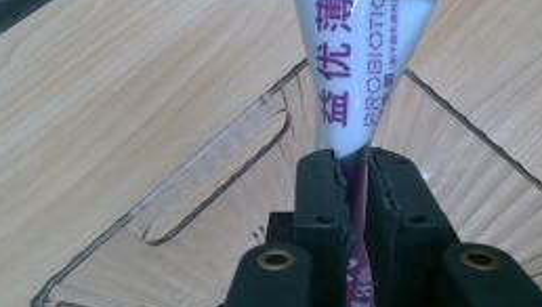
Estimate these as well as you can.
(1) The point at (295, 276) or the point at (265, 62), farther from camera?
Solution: The point at (265, 62).
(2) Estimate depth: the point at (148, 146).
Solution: About 25.6 cm.
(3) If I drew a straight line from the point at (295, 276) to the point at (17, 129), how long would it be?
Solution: About 25.3 cm.
